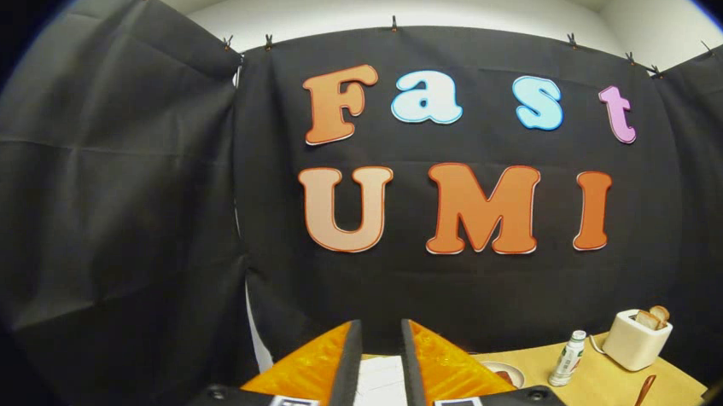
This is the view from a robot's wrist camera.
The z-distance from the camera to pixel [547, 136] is 74.4 centimeters.
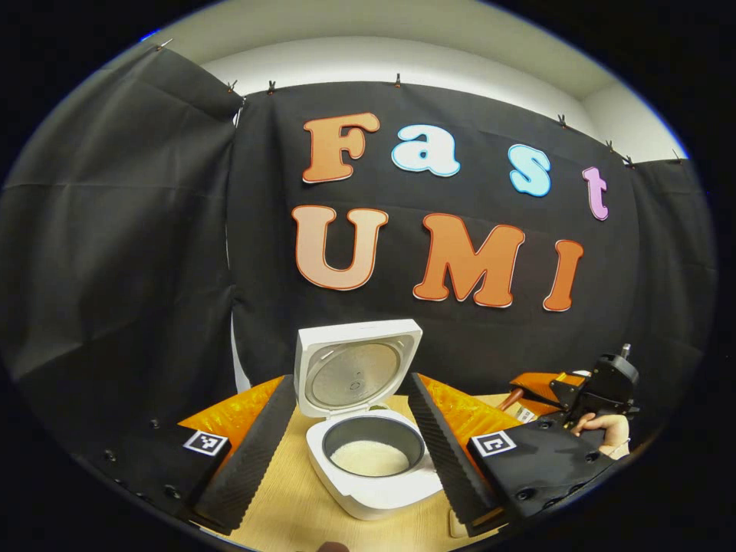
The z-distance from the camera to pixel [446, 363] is 82.0 centimeters.
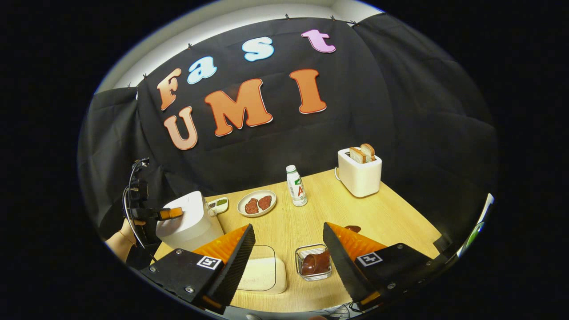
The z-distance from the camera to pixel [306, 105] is 76.4 centimeters.
